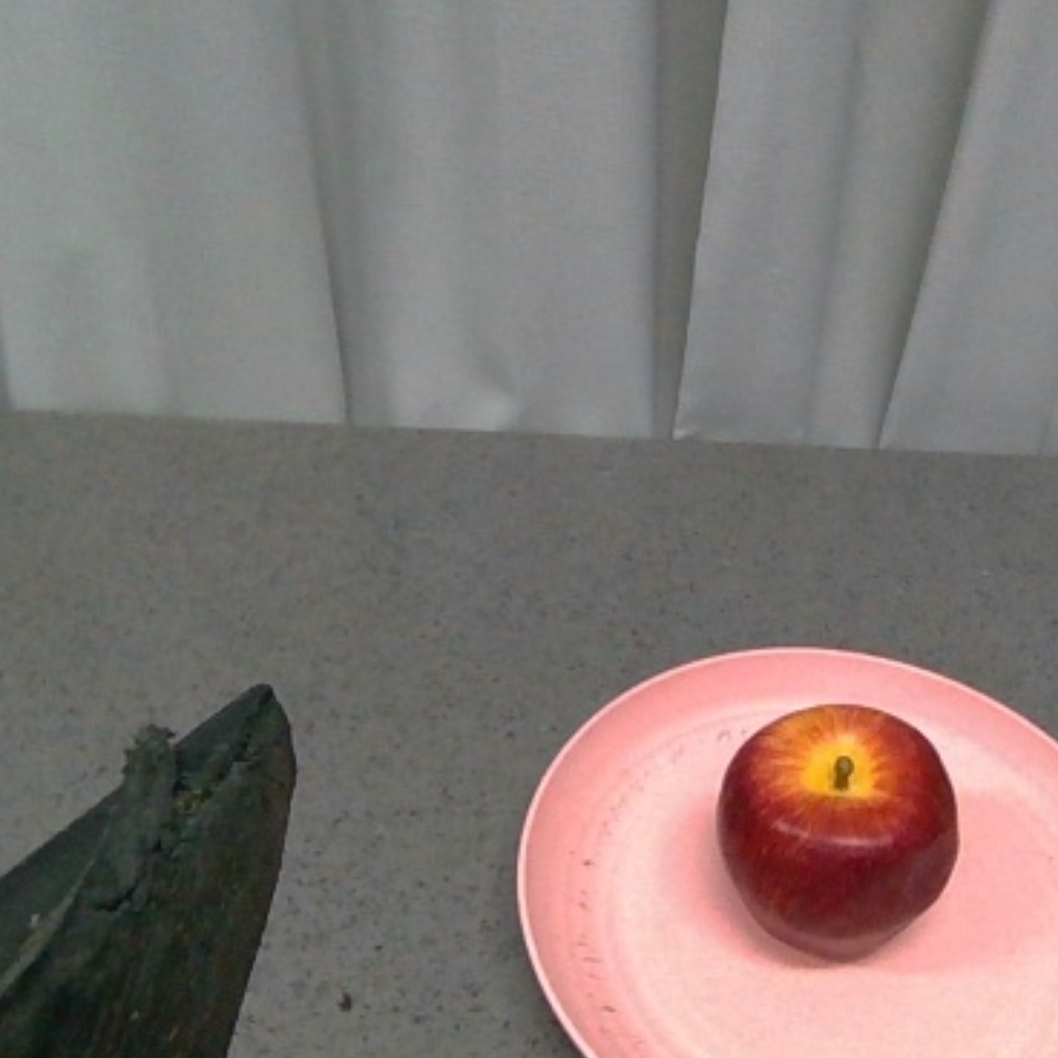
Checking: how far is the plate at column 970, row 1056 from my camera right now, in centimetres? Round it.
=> 37 cm
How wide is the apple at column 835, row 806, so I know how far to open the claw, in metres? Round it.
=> 0.08 m
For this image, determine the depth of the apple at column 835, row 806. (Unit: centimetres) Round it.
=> 37 cm
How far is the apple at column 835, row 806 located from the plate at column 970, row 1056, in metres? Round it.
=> 0.09 m
